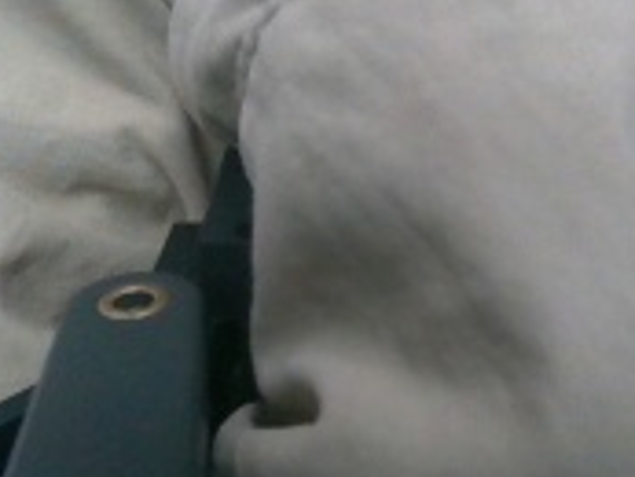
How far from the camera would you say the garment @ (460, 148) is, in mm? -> 68 millimeters
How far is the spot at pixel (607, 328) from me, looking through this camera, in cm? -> 6.3 centimeters
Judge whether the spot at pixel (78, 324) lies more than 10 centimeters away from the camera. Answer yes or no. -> No
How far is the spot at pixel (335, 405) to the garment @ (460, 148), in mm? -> 24 millimeters
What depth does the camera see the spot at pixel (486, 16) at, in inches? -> 2.8 inches
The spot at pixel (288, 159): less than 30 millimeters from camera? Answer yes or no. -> No
